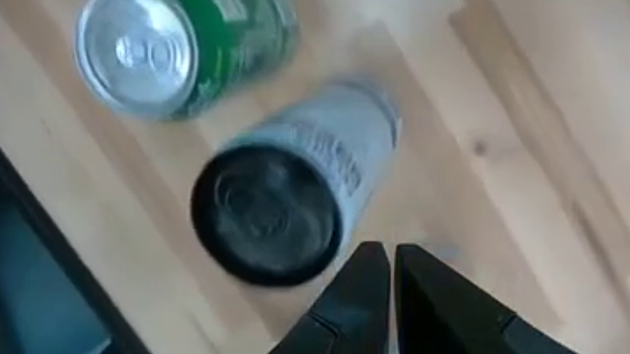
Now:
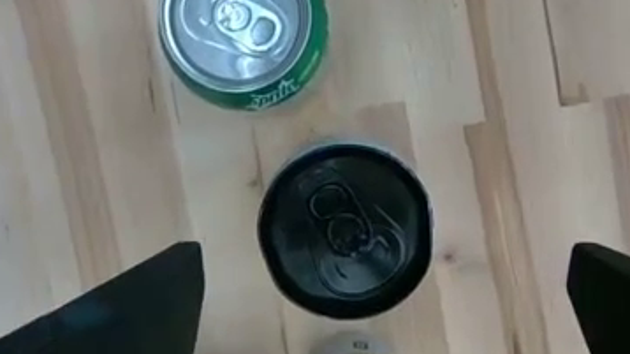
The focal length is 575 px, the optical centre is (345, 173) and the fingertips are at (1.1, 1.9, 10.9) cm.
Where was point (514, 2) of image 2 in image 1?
out of view
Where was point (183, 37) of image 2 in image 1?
[110, 81]
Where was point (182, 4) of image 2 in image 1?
[95, 55]
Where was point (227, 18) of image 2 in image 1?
[131, 53]
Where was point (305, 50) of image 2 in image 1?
[201, 53]
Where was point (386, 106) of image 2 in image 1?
[365, 30]
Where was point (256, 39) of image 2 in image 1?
[160, 60]
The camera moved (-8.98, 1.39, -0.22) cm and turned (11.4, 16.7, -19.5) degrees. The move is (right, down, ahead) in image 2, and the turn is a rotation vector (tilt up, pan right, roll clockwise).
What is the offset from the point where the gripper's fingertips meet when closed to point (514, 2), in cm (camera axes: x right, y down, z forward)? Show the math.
Same point in image 1: out of view, so can't triangulate
Depth by eye ≈ 32.4 cm
Right of the camera = (x - centre x) × depth / focal length = (514 - 345) × 32.4 / 575 = 9.5 cm
Down from the camera = (y - centre y) × depth / focal length = (2 - 173) × 32.4 / 575 = -9.6 cm
Offset = (right, down, depth) - fingertips = (9.5, -9.6, 32.4) - (1.1, 1.9, 10.9) = (8.4, -11.5, 21.5) cm
Between the fingers? no
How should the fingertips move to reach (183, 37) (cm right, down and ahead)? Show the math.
Same point in image 1: (110, 81)
Lens distortion: small
Corrected for the turn = (110, 81) rotated by (-11.4, -16.7, 19.5) degrees = (-71, 74)
Shift in x = -71 - 183 = -254 px
Pixels from centre = -71 - 345 = -416 px
Depth = (focal length × move right - pixels from centre × move ahead) / shift = (575 × (-8.98) - (-416) × (-0.22)) / (-254) = (-5163.5 - 91.52) / (-254) = -5255.02 / (-254) = 20.7 cm
Right of the camera = (x - centre x) × depth / focal length = (183 - 345) × 20.7 / 575 = -5.8 cm
Down from the camera = (y - centre y) × depth / focal length = (37 - 173) × 20.7 / 575 = -4.9 cm
Offset = (right, down, depth) - fingertips = (-5.8, -4.9, 20.7) - (1.1, 1.9, 10.9) = (-6.9, -6.8, 9.8) cm
Between the fingers? no
